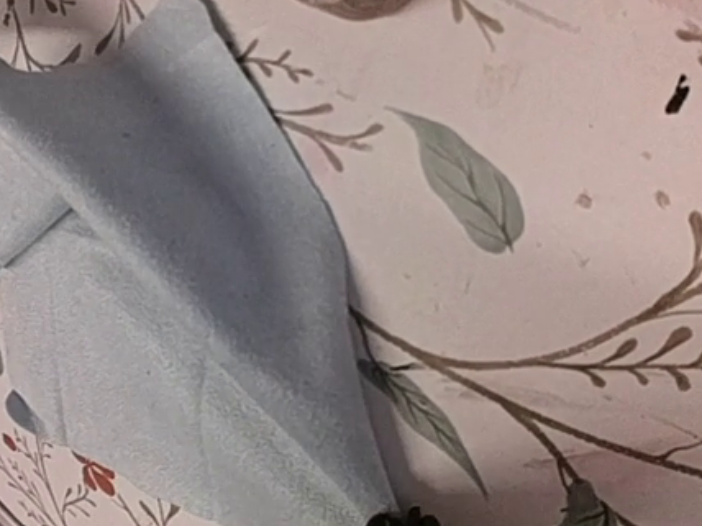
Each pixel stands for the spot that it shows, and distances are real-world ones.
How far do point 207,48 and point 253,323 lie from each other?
5.1cm

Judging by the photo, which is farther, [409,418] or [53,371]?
[53,371]

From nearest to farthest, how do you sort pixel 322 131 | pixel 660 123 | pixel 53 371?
1. pixel 660 123
2. pixel 322 131
3. pixel 53 371

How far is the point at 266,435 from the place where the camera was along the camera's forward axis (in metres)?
0.100

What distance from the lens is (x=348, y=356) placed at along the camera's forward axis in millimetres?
92

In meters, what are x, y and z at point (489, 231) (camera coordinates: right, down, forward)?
(0.021, -0.005, 0.082)

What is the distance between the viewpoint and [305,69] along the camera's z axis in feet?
0.297

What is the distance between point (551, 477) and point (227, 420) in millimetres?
61

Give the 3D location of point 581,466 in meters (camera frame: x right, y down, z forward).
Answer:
(0.037, 0.033, 0.081)

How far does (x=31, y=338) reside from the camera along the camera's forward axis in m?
0.136

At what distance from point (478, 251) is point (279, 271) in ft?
0.107

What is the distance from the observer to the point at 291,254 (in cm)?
9.3

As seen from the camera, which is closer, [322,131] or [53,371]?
[322,131]

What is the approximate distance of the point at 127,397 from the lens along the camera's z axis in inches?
4.75

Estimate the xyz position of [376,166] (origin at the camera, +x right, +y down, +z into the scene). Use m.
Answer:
(0.004, -0.015, 0.088)

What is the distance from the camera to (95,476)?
137mm

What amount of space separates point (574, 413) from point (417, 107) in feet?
0.177

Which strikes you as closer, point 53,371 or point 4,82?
point 4,82

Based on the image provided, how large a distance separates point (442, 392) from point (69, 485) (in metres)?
0.124

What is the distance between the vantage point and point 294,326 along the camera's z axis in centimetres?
9.2

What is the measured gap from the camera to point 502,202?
8.0 centimetres

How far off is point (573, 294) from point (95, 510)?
5.61 inches

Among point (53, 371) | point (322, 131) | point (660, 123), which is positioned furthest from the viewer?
point (53, 371)
